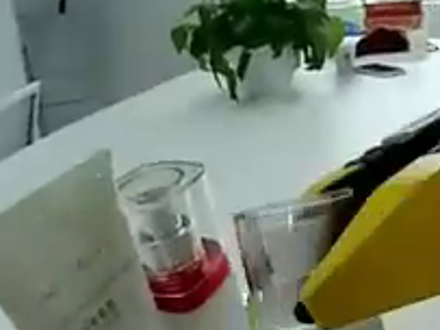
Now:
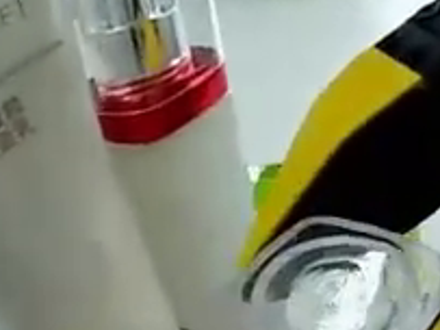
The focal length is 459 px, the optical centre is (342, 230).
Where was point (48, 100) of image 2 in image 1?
[129, 297]
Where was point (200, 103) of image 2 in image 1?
[214, 283]
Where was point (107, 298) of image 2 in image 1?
out of view
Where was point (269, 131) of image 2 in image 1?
hidden
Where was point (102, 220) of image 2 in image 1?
out of view
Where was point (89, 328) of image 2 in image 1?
out of view
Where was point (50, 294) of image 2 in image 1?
out of view
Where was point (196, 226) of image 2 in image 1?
out of view
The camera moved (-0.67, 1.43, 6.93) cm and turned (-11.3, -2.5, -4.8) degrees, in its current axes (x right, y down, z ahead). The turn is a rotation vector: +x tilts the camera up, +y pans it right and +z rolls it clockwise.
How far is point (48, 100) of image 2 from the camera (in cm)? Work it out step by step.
Same point in image 1: (129, 297)
Lens distortion: too large to triangulate
Estimated depth ≈ 7.6 cm
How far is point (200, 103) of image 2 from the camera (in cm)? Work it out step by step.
Same point in image 1: (214, 283)
Lens distortion: too large to triangulate
Estimated depth ≈ 11.0 cm
